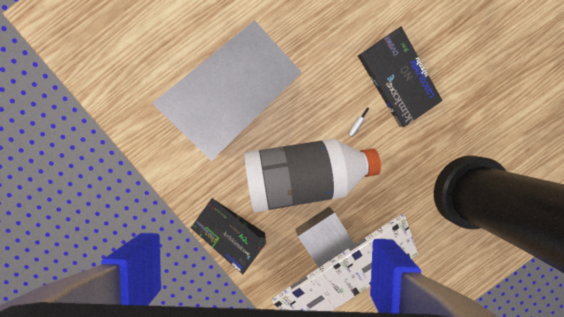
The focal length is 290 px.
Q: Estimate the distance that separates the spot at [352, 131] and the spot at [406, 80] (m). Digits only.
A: 0.08
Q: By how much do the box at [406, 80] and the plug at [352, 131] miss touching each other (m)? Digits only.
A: 0.02
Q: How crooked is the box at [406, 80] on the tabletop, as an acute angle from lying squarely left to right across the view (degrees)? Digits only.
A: 56
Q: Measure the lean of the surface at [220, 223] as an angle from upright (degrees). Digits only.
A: 68
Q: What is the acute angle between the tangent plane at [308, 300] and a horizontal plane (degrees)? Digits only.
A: 27
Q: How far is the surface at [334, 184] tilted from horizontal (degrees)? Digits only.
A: 18
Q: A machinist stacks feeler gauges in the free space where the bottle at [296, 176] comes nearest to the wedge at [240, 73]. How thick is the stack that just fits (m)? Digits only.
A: 0.02
